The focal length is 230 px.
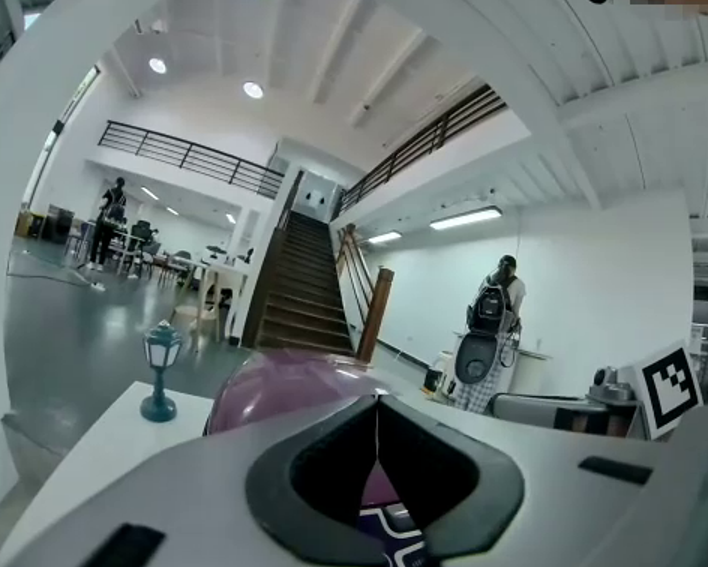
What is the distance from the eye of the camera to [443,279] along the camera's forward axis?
358.9 cm

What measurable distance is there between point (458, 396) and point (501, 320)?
31.50 inches

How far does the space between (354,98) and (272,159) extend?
3.018 metres

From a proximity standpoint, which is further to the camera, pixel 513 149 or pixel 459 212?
pixel 459 212

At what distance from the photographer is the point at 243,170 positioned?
5783 millimetres

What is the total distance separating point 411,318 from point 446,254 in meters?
1.324

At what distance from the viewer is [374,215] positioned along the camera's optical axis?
4057mm

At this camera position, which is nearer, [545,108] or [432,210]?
[545,108]

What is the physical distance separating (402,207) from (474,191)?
1.173m

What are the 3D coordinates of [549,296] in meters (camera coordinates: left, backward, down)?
(-2.166, -2.003, 0.141)

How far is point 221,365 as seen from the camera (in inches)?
69.79

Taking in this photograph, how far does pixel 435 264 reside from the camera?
3.832 metres

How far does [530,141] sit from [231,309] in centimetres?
326.4

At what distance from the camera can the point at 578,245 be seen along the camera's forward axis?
180.1 centimetres

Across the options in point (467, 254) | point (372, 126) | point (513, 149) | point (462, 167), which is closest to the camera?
point (513, 149)

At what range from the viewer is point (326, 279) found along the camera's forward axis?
4.142 meters

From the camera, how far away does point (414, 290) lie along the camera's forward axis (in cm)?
417.1

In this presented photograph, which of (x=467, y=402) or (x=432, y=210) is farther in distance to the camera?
(x=432, y=210)

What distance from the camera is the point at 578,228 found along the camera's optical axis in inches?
71.62

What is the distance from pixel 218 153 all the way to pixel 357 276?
534.4 cm

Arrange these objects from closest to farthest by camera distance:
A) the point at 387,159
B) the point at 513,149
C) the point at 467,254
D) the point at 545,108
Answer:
the point at 545,108 < the point at 513,149 < the point at 467,254 < the point at 387,159

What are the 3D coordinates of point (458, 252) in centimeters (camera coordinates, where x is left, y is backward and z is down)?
(-168.2, -342.2, -50.4)

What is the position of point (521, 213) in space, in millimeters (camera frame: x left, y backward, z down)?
(-2245, -2532, -959)
